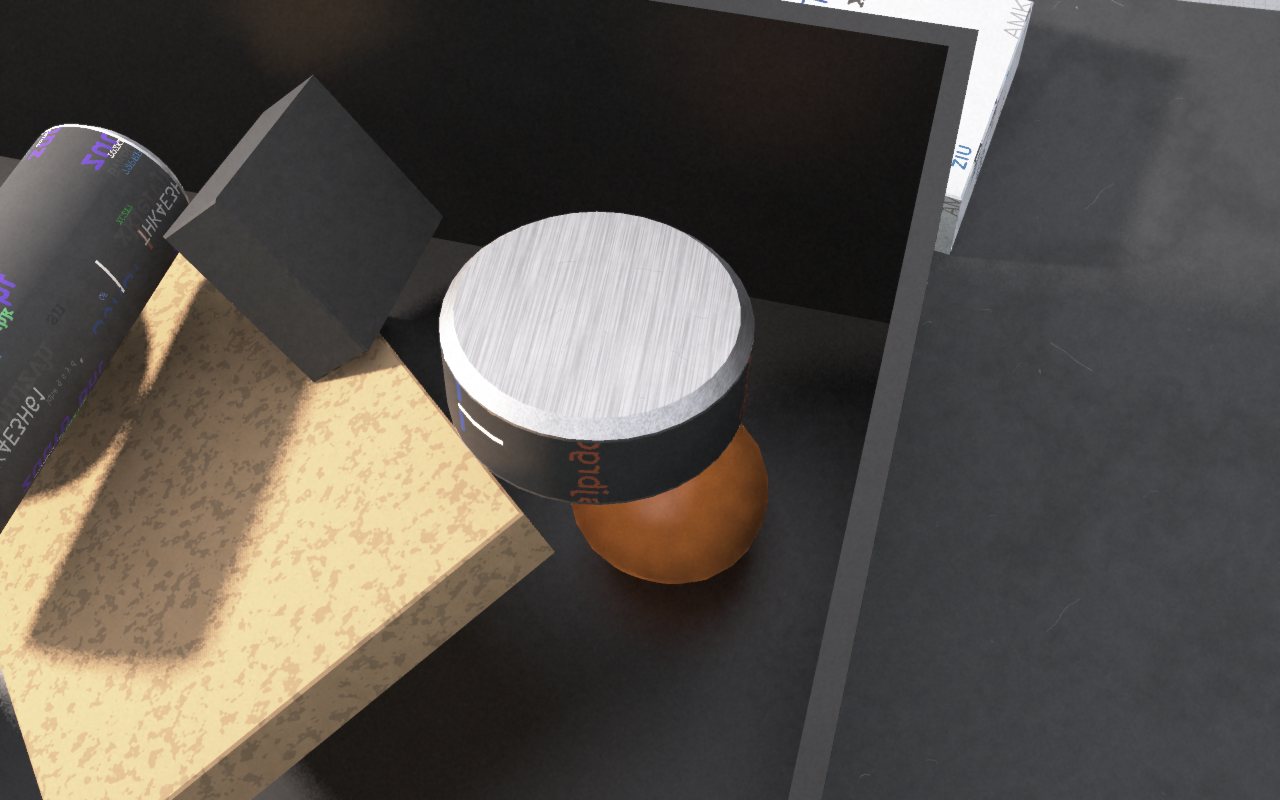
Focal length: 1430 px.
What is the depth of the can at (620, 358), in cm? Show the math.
Real span: about 8.1 cm
Edge pixels: (442, 358), (751, 358)
Span in pixels = 751 - 442 = 309 px
Distance = focal length * real span / span in pixels = 1430 * 8.1 / 309 = 37.5 cm
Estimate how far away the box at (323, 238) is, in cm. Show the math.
Real span: about 6.5 cm
Edge pixels: (233, 151), (392, 305)
Span in pixels = sqrt((392 - 233)^2 + (305 - 151)^2) = 221 px
Distance = focal length * real span / span in pixels = 1430 * 6.5 / 221 = 42.1 cm
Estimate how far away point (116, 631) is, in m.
0.401
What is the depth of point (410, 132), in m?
0.516
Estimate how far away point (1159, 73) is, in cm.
59.5
